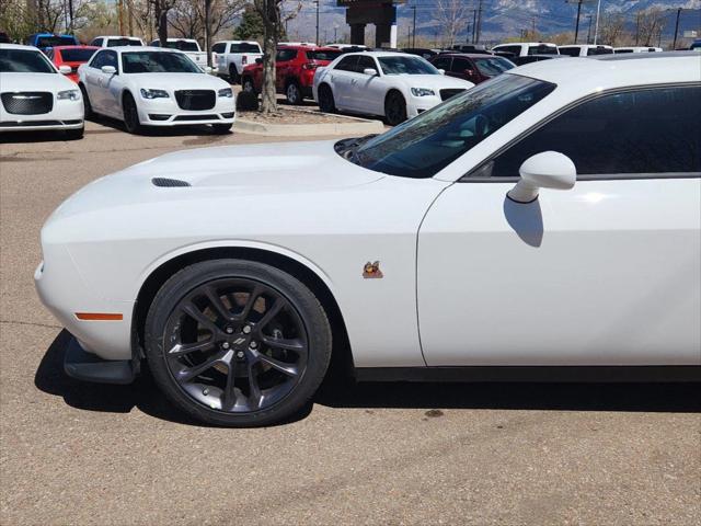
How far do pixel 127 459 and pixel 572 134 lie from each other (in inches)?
92.6

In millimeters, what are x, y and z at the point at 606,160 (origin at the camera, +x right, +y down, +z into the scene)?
(1098, -440, 3395)

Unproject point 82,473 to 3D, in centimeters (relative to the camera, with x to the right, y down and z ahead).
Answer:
(-109, 86, 322)

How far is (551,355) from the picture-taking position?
135 inches

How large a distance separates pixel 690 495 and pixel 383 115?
559 inches

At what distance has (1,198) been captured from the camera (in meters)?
8.55

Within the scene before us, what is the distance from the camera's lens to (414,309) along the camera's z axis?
336 centimetres

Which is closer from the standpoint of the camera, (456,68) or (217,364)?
(217,364)

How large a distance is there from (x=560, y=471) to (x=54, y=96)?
11.5 meters

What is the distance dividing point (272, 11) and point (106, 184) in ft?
43.8

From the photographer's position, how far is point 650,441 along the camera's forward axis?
138 inches

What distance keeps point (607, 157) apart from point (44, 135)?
41.5ft

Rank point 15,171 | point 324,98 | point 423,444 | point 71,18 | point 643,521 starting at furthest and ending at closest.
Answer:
point 71,18
point 324,98
point 15,171
point 423,444
point 643,521

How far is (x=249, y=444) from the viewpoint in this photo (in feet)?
11.3

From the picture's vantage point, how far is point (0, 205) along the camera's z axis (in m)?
8.22

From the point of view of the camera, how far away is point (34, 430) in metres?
3.55

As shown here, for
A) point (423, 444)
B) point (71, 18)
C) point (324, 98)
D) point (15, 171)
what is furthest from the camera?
point (71, 18)

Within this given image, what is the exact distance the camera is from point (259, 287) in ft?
11.0

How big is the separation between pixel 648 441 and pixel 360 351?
1346mm

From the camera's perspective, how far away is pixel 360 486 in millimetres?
3146

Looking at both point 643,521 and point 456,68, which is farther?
point 456,68

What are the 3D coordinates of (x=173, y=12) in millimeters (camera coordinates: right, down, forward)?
(-12231, -17305, 54656)
